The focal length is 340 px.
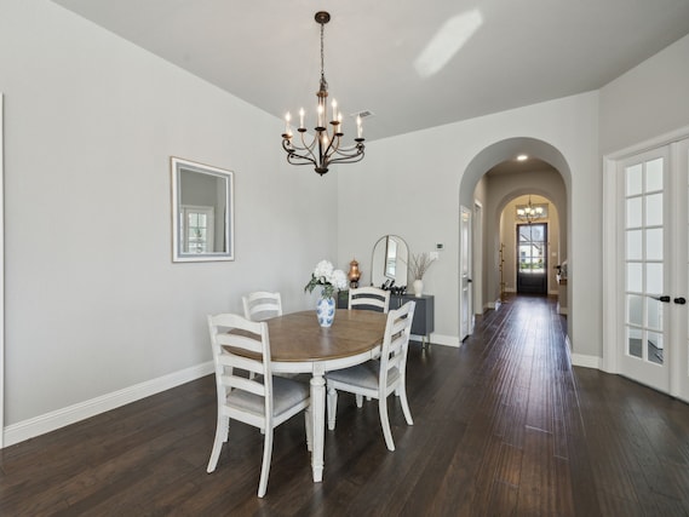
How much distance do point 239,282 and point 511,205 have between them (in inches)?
401

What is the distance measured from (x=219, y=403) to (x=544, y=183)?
8.23 meters

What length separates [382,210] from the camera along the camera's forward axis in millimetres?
5329

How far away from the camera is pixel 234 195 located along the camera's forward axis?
12.3ft

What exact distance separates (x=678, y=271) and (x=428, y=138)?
311 cm

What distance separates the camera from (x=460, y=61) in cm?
319

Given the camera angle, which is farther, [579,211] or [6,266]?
[579,211]

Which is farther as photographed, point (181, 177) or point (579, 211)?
point (579, 211)

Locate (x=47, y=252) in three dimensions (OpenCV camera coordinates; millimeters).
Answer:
(-2135, -43, 2318)

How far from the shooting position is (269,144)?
426 centimetres

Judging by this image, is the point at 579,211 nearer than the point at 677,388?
No

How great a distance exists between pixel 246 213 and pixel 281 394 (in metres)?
2.48

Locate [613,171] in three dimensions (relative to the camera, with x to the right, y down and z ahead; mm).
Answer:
(2840, -924, 3718)

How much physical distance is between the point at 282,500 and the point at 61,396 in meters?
1.91

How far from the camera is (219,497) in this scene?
174 centimetres

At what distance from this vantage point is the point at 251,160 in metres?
3.99

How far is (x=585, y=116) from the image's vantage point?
393 centimetres

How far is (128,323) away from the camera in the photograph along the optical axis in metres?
2.80

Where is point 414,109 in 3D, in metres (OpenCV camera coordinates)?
(0.87, -1.86, 4.25)

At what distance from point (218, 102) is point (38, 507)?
355 centimetres

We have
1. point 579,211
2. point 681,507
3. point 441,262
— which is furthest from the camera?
point 441,262

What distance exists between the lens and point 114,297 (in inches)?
106

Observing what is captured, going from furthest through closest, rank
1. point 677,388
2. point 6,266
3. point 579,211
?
point 579,211 → point 677,388 → point 6,266
